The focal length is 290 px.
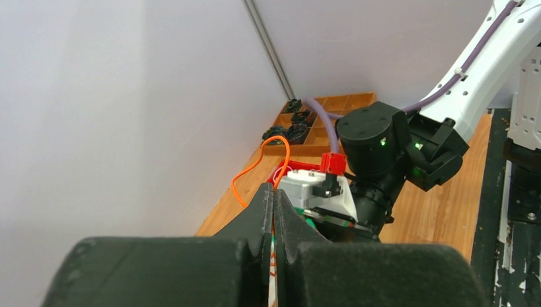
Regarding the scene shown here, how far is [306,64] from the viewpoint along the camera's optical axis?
1.052 metres

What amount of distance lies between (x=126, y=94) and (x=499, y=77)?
2.381 feet

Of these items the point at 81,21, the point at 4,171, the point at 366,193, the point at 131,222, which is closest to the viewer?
the point at 366,193

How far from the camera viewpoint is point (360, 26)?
0.854m

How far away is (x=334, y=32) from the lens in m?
0.908

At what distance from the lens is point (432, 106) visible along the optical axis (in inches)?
13.65

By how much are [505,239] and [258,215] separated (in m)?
0.644

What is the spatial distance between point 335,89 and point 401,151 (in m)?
0.788

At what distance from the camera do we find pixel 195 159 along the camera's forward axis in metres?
0.876

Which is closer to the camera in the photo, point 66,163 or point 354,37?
point 66,163

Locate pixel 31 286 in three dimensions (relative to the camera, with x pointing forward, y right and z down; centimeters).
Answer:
(58.2, -49.0, 27.3)

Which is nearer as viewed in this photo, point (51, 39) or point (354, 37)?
point (51, 39)

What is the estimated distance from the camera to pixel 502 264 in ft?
1.661

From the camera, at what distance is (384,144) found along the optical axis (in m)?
0.289

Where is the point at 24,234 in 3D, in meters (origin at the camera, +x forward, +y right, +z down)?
(0.568, -0.491, 0.162)

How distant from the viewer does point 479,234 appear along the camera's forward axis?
1.837ft

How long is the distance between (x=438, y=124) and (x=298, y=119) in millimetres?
674

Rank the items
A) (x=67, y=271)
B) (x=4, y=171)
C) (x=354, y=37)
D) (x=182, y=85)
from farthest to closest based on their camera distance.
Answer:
1. (x=354, y=37)
2. (x=182, y=85)
3. (x=4, y=171)
4. (x=67, y=271)

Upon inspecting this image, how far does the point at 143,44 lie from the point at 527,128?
825mm

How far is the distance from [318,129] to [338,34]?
30.6 cm

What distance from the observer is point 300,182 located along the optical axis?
0.859 feet

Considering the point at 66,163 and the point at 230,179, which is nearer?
the point at 66,163

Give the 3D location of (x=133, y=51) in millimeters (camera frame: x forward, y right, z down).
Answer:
(704, -337, -249)
